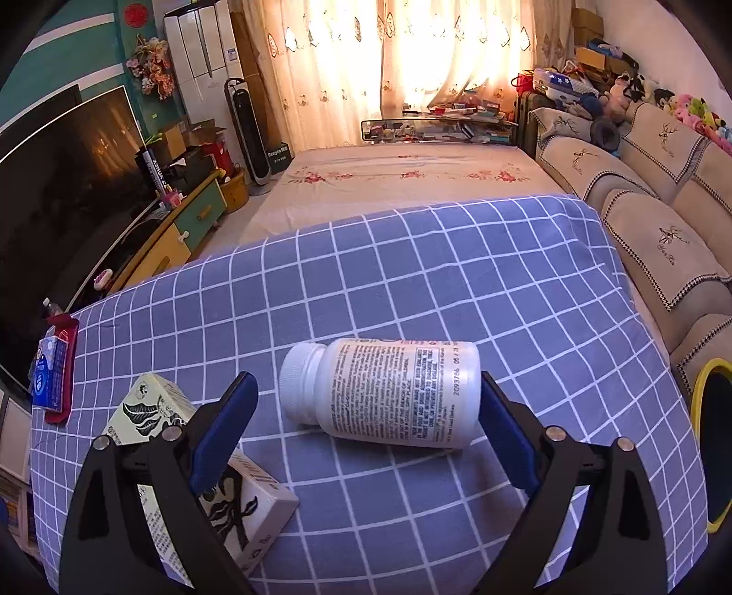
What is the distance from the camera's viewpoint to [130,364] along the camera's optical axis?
6.55 inches

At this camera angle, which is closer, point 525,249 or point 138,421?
point 138,421

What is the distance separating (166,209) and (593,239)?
1.774m

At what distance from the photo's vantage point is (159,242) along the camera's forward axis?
1172 millimetres

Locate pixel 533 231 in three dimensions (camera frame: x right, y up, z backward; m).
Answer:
(0.138, 0.056, -0.194)

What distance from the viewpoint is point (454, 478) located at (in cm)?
10.9

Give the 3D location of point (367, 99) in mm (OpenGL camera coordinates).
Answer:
(32, 1721, -1976)

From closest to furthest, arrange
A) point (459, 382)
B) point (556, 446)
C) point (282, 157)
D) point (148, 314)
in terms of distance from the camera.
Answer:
point (556, 446) < point (459, 382) < point (148, 314) < point (282, 157)

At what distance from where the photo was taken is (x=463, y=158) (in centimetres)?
160.2

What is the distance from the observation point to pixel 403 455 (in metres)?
0.120

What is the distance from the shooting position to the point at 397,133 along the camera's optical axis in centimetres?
196.5

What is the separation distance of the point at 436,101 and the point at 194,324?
2.571 metres

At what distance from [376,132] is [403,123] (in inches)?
9.32

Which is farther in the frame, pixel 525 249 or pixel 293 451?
pixel 525 249

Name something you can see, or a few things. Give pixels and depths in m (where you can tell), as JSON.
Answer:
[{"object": "white pill bottle", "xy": [384, 392], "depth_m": 0.102}, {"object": "dark bin", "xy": [700, 380]}, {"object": "blue checked tablecloth", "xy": [412, 275], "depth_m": 0.182}, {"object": "red tray", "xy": [64, 403]}, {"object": "blue tissue pack", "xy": [51, 371]}]

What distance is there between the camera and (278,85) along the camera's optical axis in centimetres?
186.5

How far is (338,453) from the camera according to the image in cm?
12.5

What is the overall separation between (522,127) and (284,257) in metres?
2.375
